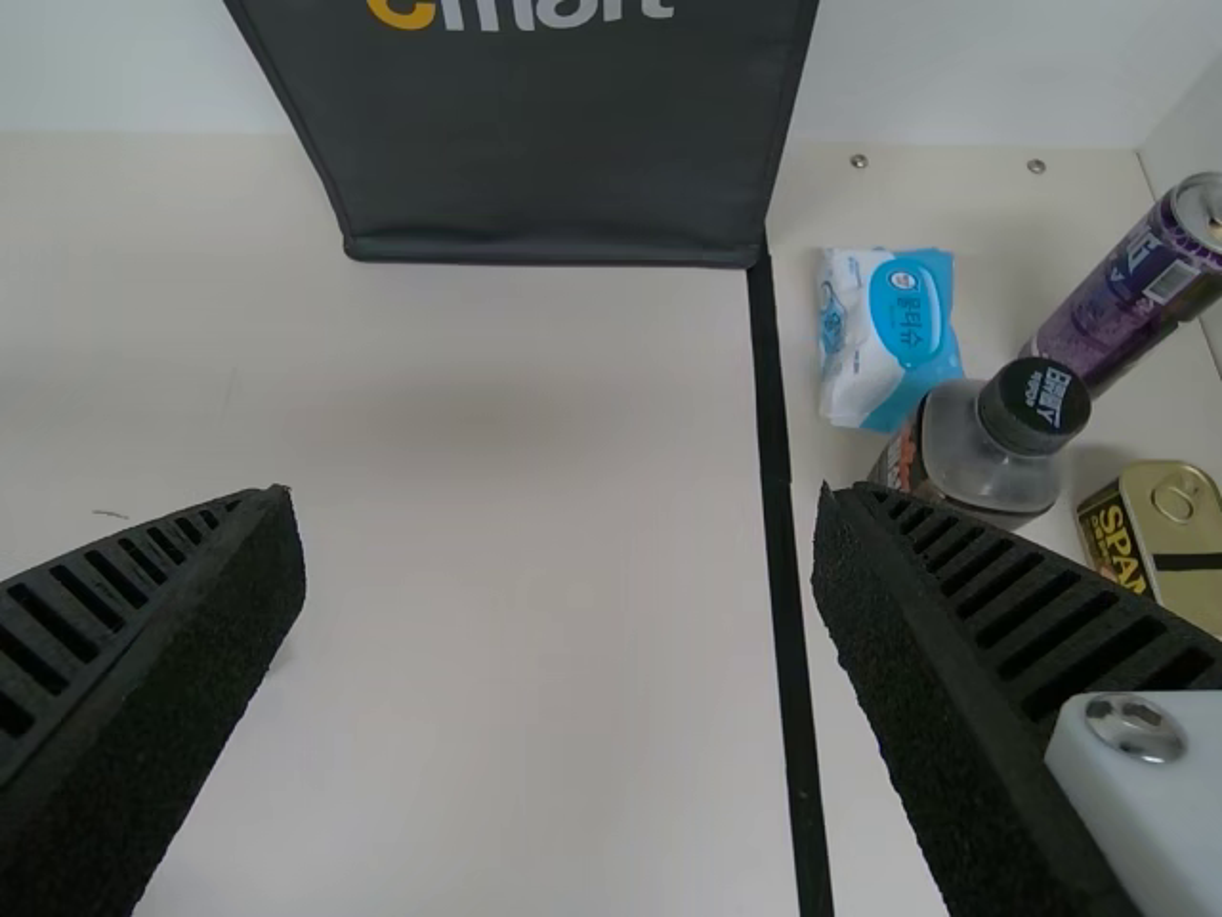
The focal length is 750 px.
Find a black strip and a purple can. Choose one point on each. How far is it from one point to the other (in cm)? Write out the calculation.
Black strip: pixel (766, 342), depth ~ 51.9 cm
Purple can: pixel (1159, 277), depth ~ 39.5 cm
Difference in the image plane ~ 18.5 cm
Depth difference = 51.9 - 39.5 = 12.4 cm
Total distance = sqrt(difference in the image plane**2 + depth difference**2) = sqrt(18.5**2 + 12.4**2) = 22.3 cm
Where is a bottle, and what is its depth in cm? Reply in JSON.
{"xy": [978, 447], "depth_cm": 33.5}
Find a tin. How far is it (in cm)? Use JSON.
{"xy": [1152, 526], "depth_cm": 42.0}
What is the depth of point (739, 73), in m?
0.413
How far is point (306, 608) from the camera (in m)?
0.436
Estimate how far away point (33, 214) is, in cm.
56.1
